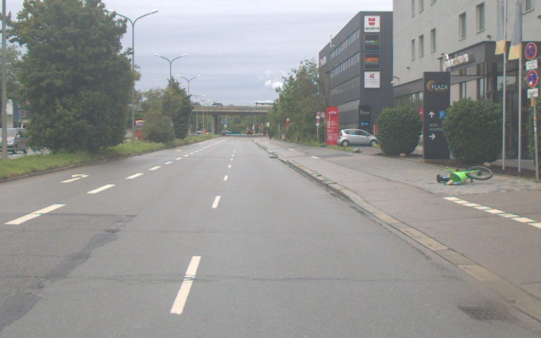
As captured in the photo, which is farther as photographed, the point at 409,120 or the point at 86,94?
the point at 409,120

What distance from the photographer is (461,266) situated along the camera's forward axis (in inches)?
330

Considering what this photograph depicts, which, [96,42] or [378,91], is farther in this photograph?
[378,91]

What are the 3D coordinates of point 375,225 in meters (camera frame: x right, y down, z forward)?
(1.75, 0.89, 12.09)

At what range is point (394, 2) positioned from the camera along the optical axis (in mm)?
60439

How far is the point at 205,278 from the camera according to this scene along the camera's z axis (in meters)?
7.77

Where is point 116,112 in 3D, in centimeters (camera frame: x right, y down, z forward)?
(-833, -289, 3864)

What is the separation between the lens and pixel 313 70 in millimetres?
74337

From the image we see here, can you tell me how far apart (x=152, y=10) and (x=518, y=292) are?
2034 inches

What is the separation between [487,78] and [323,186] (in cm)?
2043

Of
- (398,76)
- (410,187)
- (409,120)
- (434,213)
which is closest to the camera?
(434,213)

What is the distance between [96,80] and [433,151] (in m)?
17.6

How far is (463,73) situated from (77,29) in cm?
1967

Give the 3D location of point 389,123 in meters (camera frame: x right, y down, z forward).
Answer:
(6.51, -2.38, 39.16)

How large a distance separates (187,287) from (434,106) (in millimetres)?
24599

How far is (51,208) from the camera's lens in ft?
46.2

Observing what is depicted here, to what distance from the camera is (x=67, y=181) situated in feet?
70.4

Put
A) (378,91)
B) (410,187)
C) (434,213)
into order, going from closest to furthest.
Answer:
(434,213) < (410,187) < (378,91)

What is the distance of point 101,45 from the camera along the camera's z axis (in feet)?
111

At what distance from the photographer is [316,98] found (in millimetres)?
78995

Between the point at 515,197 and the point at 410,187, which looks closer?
the point at 515,197

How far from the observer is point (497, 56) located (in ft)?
100

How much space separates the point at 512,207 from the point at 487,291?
20.7 ft
